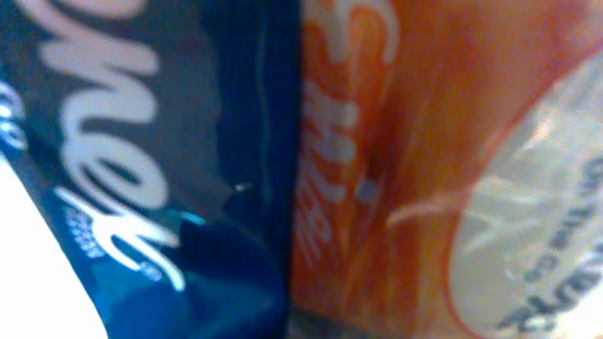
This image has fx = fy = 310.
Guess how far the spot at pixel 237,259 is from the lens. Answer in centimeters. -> 10.5 cm
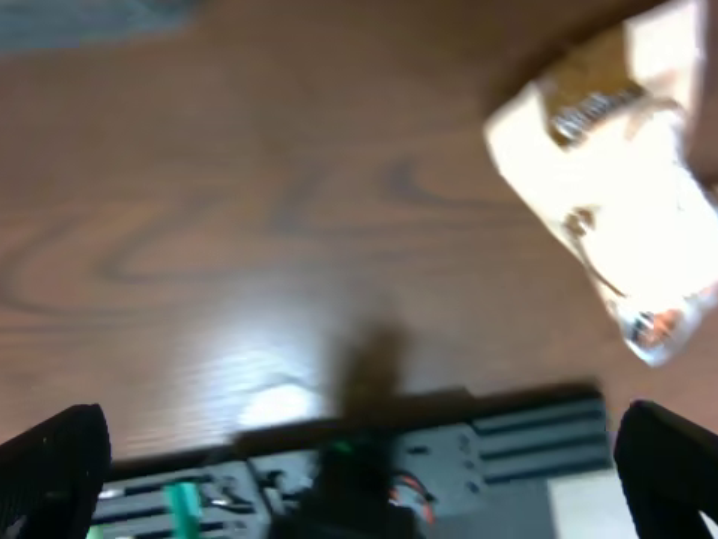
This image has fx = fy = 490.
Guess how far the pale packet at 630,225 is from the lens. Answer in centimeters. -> 34.3 cm
